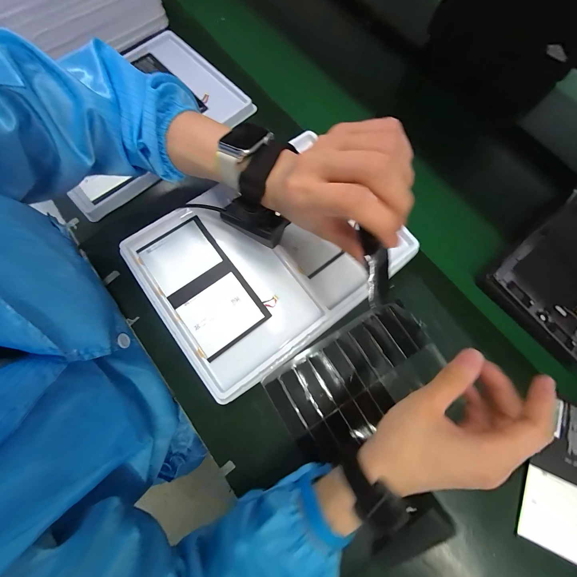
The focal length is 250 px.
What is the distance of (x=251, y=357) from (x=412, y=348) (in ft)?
0.70

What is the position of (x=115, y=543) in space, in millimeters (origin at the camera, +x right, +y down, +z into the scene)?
(-135, 199, 199)

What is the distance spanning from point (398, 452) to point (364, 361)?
0.475 feet

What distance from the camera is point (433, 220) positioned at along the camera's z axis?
1.233ft

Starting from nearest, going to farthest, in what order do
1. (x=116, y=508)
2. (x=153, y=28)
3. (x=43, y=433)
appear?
1. (x=43, y=433)
2. (x=116, y=508)
3. (x=153, y=28)

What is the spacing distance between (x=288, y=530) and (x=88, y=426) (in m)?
0.19

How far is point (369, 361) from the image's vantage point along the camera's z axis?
1.105ft

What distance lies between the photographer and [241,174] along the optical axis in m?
0.24

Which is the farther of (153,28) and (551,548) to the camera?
(153,28)

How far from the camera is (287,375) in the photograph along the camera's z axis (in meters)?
0.33

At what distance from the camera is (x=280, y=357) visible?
0.30 meters

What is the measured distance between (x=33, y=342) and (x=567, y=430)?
1.855ft

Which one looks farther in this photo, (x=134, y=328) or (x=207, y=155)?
(x=134, y=328)

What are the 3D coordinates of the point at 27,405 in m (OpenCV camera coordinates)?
(-0.183, 0.082, 0.178)

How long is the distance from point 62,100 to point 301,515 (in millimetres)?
425

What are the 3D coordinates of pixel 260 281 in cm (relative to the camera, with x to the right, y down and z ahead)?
(-3.7, -1.0, 33.0)

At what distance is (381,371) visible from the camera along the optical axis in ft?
1.09

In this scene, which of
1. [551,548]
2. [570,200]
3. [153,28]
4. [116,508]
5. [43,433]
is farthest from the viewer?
[153,28]

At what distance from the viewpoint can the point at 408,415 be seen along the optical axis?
0.669 feet

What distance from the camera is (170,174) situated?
0.952 feet

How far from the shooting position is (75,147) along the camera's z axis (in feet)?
0.82

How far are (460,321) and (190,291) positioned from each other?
36.7cm

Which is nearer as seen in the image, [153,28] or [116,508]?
[116,508]
